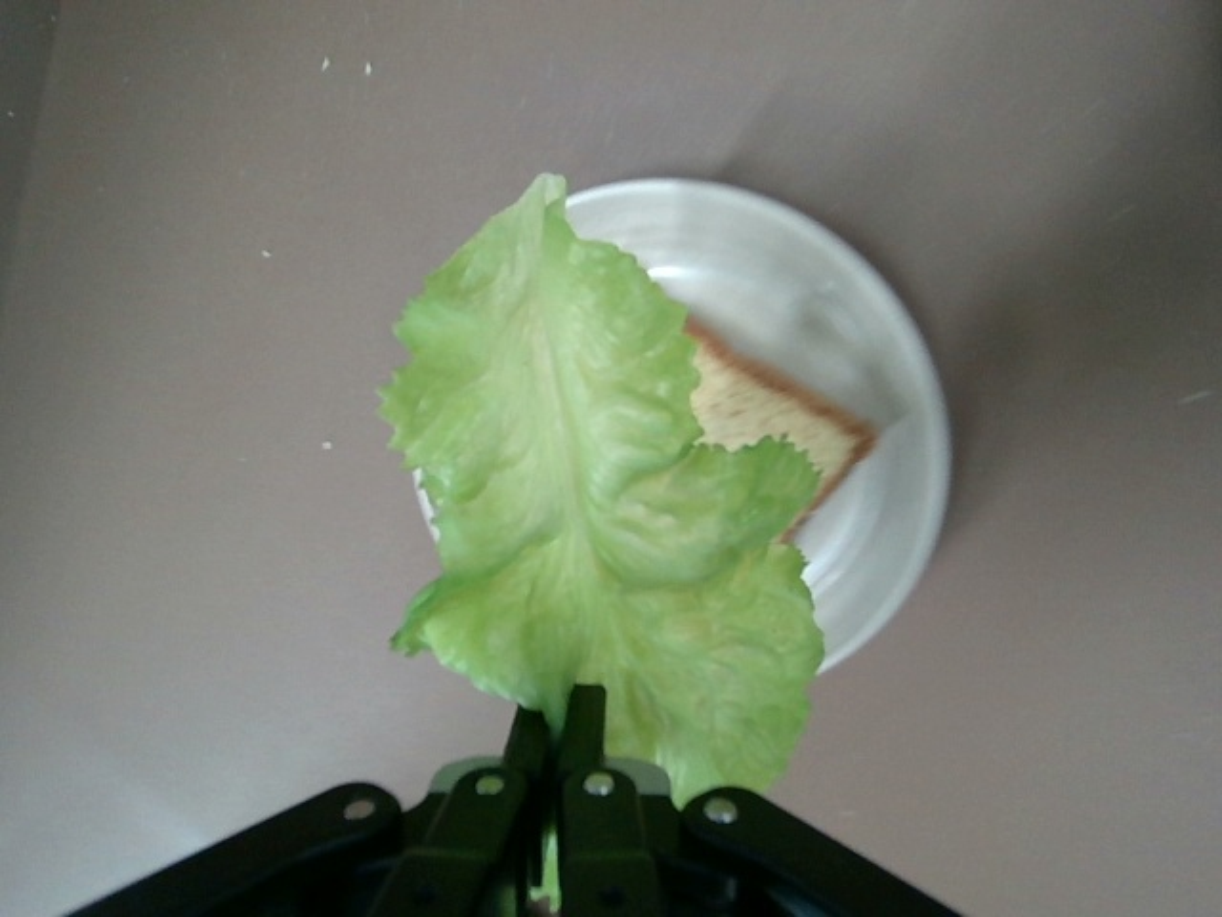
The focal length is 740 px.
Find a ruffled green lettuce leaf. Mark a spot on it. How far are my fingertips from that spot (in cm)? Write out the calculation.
Where the fingertips would meet: pixel (566, 730), depth ≈ 16.4 cm
Ruffled green lettuce leaf: pixel (583, 554), depth ≈ 14.8 cm
Forward = object depth − fingertip depth = 14.8 − 16.4 = -1.6 cm
Right of the fingertips ≈ 0.4 cm
Down from the fingertips ≈ -4.1 cm
Distance = √(forward² + right² + down²) = √((-1.6)² + 0.4² + (-4.1)²) = 4.4 cm
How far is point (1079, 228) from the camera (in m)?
0.23
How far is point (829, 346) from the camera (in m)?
0.25
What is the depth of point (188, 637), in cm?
41.3
